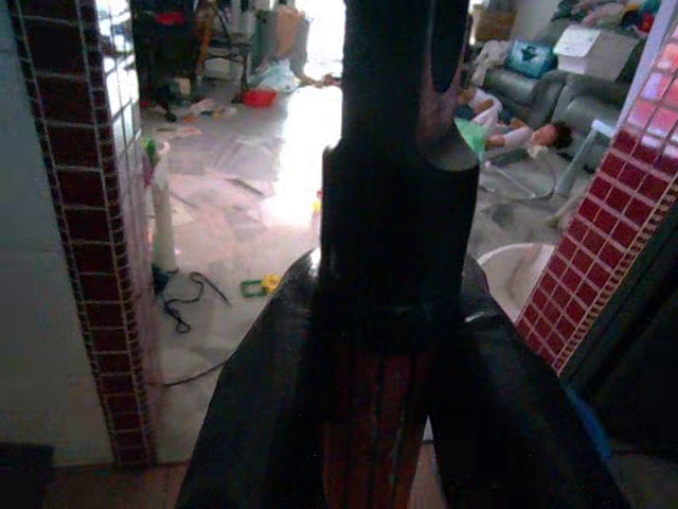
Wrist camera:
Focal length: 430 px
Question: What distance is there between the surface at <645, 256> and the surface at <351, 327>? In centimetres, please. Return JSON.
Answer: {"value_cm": 93.0}

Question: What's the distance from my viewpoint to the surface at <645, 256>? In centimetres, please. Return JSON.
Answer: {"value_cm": 80.4}

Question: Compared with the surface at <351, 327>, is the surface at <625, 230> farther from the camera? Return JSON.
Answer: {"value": true}

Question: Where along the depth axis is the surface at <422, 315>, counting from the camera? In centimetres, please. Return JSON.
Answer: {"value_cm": 6.6}

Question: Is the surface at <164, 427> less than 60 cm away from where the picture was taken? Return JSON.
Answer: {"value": false}

